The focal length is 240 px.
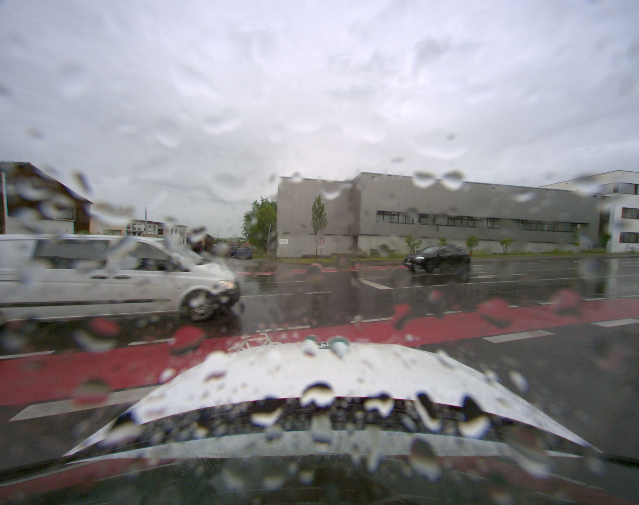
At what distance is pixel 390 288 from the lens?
9048 millimetres

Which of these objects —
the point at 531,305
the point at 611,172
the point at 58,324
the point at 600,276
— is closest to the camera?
the point at 58,324

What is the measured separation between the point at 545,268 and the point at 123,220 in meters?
44.9

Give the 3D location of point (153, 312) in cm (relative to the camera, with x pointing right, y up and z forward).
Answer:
(-347, -122, 486)

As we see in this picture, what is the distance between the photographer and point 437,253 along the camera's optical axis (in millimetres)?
14767

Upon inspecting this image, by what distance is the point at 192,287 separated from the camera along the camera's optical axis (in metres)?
5.27

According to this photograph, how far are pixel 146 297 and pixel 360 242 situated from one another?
85.0ft

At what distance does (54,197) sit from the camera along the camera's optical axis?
2286 centimetres

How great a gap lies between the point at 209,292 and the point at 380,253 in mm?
24482

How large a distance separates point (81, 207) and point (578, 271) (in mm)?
43387

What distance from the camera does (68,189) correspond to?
79.2 ft

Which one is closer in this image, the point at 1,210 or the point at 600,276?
the point at 600,276

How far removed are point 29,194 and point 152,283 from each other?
91.4 feet

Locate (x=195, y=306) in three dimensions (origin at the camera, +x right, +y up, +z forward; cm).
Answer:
(-275, -117, 512)

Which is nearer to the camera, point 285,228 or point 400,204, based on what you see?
point 400,204

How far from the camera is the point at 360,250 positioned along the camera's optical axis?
96.5 ft

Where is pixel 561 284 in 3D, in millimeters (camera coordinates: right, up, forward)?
(10213, -1429, 10272)

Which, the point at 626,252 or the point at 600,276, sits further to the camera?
the point at 626,252

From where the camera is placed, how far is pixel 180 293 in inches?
196

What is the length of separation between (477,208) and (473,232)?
3.19 meters

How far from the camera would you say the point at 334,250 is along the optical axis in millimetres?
33969

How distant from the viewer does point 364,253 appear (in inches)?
1147

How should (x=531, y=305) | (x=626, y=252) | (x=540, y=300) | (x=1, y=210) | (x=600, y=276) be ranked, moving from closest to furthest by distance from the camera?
1. (x=531, y=305)
2. (x=540, y=300)
3. (x=600, y=276)
4. (x=1, y=210)
5. (x=626, y=252)
